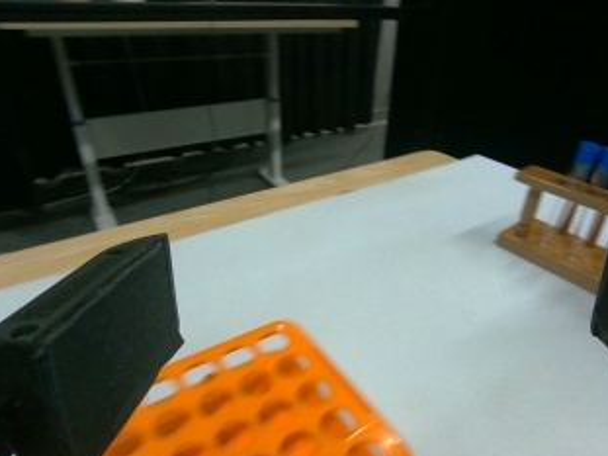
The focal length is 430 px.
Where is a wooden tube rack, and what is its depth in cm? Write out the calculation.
Position in the image: (540, 241)
Edges: (568, 281), (599, 188)
Span in pixels = √((599 − 568)² + (281 − 188)²) = 98 px
True span ≈ 9.2 cm
Depth = focal length × true span ÷ span in pixels = 430 × 9.2 ÷ 98 = 40.4 cm
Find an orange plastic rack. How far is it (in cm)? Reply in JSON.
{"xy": [253, 406], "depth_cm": 21.8}
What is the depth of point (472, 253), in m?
0.44
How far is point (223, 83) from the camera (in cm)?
202.0
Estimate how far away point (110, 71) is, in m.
1.68
